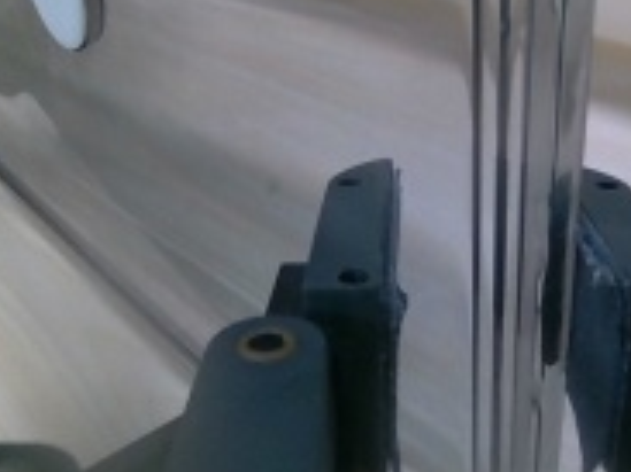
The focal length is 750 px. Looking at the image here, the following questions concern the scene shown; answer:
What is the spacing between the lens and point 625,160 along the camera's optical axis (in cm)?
20.7

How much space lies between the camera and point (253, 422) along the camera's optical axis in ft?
0.205

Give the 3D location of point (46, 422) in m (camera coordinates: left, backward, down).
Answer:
(0.087, -0.264, 0.061)

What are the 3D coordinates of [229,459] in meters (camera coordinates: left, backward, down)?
(0.006, -0.059, 0.017)

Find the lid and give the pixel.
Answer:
(194, 111)

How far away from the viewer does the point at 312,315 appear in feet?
0.254

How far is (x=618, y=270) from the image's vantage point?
2.96 inches

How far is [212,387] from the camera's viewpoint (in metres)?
0.067

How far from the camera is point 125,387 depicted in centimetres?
25.5

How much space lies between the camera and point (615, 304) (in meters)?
0.076

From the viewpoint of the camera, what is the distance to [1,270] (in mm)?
323
